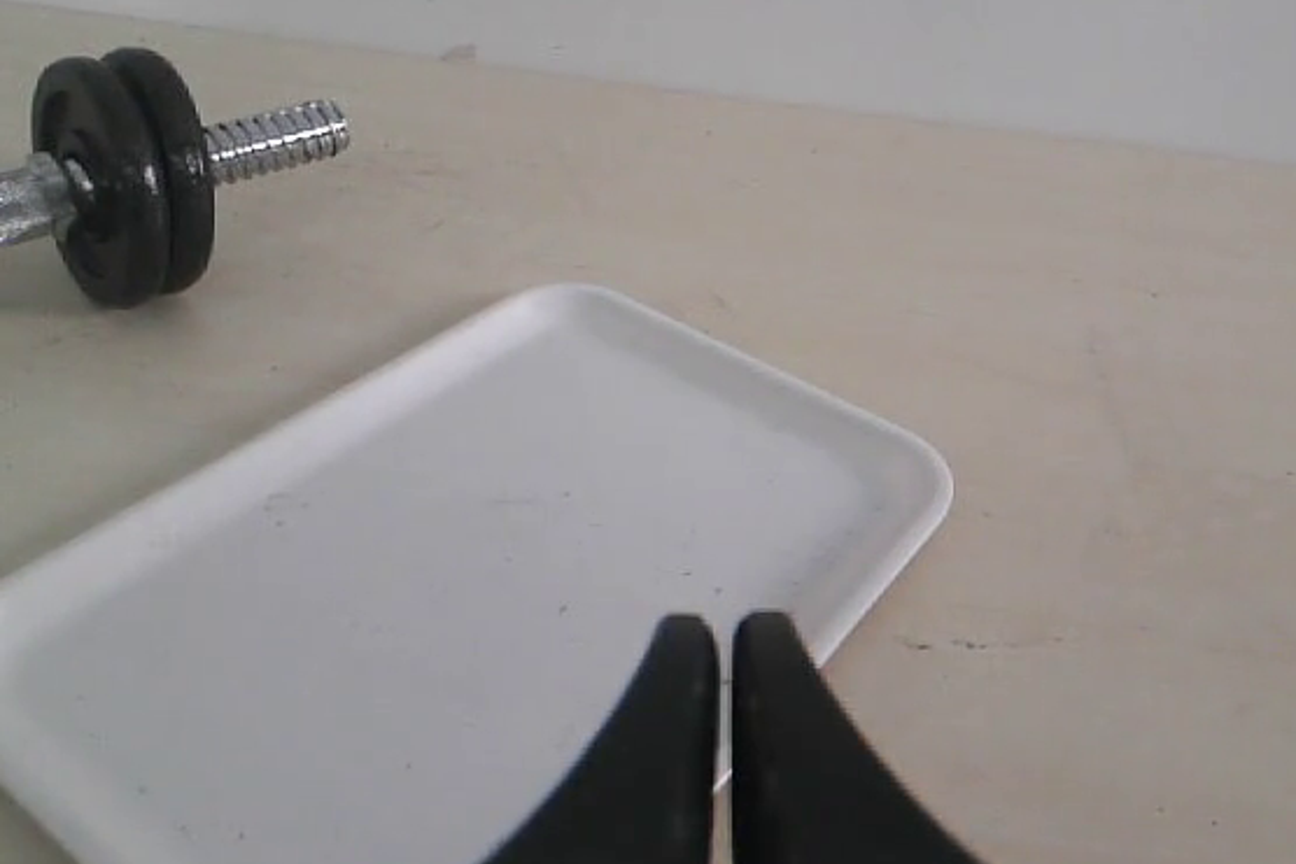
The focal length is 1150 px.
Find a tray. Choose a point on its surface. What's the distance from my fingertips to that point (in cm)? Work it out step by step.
Where the fingertips would meet: at (737, 690), depth ≈ 12.0 cm
Tray: at (292, 688), depth ≈ 31.4 cm
Forward = object depth − fingertip depth = 31.4 − 12.0 = 19.4 cm
Right of the fingertips ≈ -12.1 cm
Down from the fingertips ≈ 5.0 cm
Total distance = √(forward² + right² + down²) = √(19.4² + (-12.1)² + 5.0²) = 23.4 cm
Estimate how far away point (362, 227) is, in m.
0.513
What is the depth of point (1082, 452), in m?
0.428
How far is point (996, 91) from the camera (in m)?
0.643
